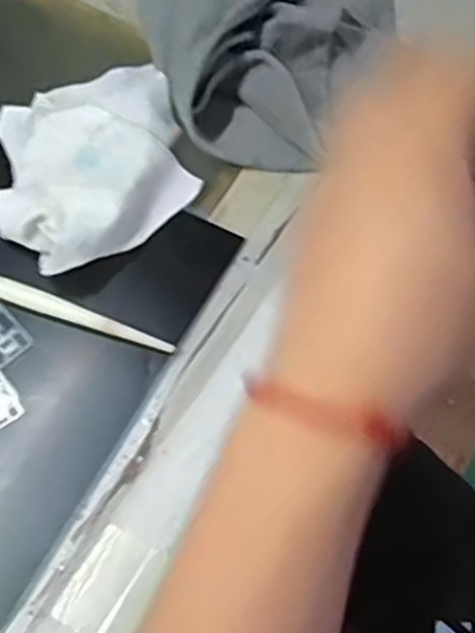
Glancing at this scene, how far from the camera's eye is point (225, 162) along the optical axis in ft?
1.263

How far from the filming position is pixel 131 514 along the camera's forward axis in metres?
0.307

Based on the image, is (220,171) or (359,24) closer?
(220,171)

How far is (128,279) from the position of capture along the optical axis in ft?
1.165

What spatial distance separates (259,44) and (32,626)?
0.311 metres

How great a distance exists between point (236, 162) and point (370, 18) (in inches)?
4.98

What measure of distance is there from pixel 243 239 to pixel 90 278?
80 mm

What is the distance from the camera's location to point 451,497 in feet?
2.029

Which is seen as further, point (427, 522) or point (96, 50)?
point (427, 522)

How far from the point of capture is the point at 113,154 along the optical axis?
37.6cm

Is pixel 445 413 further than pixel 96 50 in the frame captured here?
Yes

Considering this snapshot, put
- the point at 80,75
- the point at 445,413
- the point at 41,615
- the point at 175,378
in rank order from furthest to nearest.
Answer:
the point at 445,413
the point at 80,75
the point at 175,378
the point at 41,615

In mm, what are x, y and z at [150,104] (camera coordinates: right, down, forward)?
(-47, -114, 393)

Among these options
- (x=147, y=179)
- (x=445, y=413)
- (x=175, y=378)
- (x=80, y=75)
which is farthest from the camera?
(x=445, y=413)

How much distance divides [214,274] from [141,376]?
65mm

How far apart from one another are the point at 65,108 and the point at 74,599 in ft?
0.839

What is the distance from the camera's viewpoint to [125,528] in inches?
11.97

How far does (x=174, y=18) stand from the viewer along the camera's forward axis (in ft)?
1.331

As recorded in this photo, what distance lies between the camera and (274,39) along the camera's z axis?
396mm

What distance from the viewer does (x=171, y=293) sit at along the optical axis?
1.161ft

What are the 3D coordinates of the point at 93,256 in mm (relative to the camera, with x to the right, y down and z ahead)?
(-70, -28, 346)

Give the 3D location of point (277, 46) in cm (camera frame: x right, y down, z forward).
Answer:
(2.2, -14.5, 39.7)

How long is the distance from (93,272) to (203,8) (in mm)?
161
